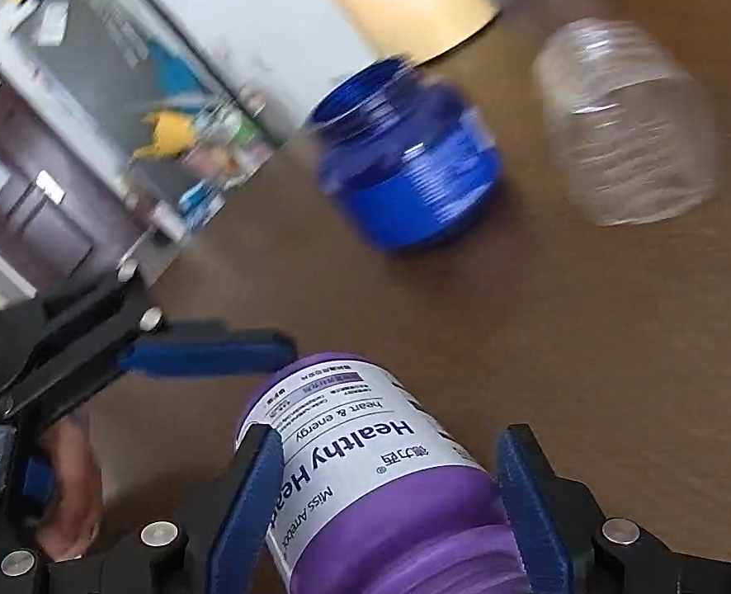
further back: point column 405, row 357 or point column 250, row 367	point column 405, row 357
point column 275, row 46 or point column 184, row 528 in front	point column 184, row 528
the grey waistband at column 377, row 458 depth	no grey waistband visible
